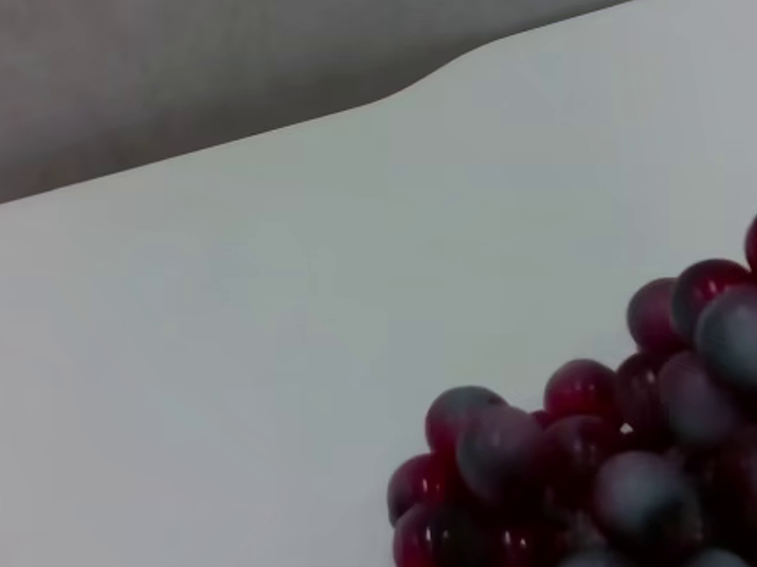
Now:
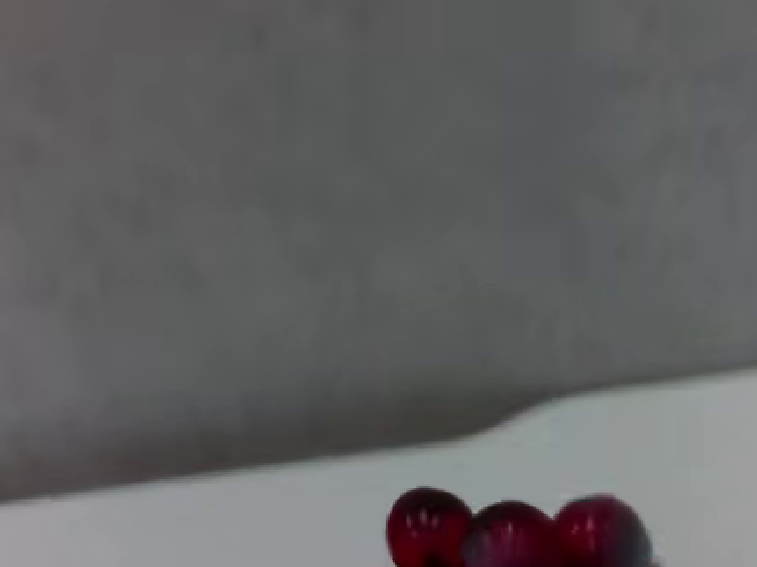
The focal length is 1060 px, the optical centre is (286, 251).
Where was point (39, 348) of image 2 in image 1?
out of view
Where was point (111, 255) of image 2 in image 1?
out of view
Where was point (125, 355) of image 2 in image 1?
[5, 53]
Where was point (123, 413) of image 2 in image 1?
[13, 121]
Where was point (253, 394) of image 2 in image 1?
[152, 82]
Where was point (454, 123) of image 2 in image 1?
out of view
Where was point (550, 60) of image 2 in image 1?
out of view
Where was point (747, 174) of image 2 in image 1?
out of view
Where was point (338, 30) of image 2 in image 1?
out of view
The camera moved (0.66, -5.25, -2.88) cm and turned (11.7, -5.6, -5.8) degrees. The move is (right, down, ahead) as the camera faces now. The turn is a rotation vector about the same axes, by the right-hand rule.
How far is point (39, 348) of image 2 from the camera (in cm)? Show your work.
In image 1: out of view, so can't triangulate
Depth by eye ≈ 55.7 cm
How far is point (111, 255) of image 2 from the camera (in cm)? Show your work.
In image 1: out of view, so can't triangulate
Depth by eye ≈ 52.3 cm
